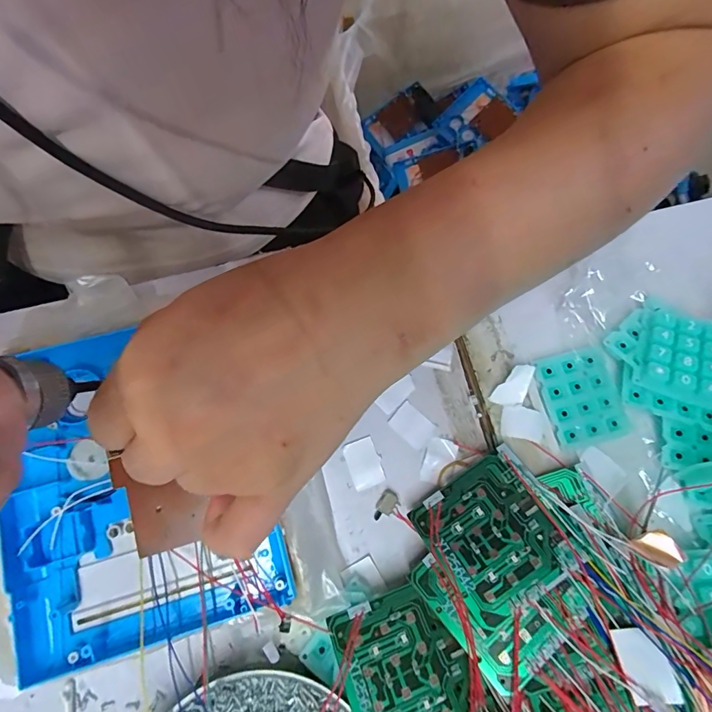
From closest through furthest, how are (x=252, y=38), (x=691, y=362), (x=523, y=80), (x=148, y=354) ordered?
(x=148, y=354) → (x=252, y=38) → (x=691, y=362) → (x=523, y=80)

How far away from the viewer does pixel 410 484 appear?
276 mm

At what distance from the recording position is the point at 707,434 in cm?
26.6

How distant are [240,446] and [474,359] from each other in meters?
0.19

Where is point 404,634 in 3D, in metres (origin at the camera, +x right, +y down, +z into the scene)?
(0.026, 0.148, 0.231)

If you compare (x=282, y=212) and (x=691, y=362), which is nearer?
(x=691, y=362)

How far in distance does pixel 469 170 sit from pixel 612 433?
0.674 ft

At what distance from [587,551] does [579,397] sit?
0.09 metres

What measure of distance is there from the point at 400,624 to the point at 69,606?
0.17m

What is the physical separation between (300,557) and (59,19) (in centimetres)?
25.5

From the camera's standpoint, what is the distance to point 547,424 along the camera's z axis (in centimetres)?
27.7

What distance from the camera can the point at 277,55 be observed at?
176 millimetres

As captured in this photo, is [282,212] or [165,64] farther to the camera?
[282,212]

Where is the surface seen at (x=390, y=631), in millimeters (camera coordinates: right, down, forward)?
(18, 147, 231)

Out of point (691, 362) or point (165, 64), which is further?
point (691, 362)

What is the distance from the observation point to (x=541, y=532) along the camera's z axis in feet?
0.78

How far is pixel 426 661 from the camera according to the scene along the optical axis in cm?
22.4

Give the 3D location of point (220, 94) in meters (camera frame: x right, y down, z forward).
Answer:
(-0.059, -0.114, 0.189)

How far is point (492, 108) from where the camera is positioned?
0.83m

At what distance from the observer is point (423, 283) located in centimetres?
14.9

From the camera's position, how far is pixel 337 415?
154 millimetres

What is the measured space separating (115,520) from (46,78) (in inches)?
8.22

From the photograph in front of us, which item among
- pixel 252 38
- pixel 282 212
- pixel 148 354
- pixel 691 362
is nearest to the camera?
pixel 148 354
